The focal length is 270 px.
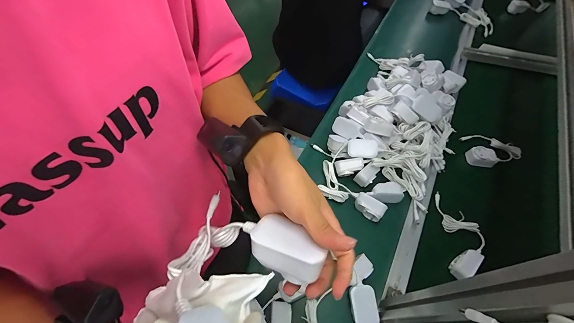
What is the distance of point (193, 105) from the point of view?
0.304m

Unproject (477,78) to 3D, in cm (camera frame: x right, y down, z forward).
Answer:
(65.1, -28.4, 92.6)

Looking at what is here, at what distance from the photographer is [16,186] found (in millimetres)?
190

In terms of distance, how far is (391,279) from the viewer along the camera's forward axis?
1.877 feet

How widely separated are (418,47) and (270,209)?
1104mm

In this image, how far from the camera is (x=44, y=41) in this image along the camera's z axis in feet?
0.526

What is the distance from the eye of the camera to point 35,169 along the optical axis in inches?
7.58

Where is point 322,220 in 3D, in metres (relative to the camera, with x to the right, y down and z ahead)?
(0.032, 0.052, 0.241)

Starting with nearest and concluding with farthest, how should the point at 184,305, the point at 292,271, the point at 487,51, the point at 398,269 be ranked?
the point at 184,305, the point at 292,271, the point at 398,269, the point at 487,51

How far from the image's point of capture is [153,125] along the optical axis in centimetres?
25.4

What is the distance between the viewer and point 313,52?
4.041 feet

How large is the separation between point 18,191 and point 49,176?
20 millimetres

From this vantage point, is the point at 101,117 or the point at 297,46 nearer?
the point at 101,117

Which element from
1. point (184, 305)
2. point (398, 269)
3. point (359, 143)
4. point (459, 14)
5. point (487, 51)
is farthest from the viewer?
point (459, 14)

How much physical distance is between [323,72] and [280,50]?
25.3cm

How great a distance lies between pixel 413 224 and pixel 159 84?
601 millimetres

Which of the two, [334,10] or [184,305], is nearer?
[184,305]

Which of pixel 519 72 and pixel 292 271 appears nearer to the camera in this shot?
pixel 292 271

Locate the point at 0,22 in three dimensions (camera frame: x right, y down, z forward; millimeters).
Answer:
(-152, -74, 144)

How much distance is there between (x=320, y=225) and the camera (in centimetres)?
23.6

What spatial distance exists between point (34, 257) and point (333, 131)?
1.987ft

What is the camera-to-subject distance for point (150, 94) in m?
0.239

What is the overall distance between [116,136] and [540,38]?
5.258 ft
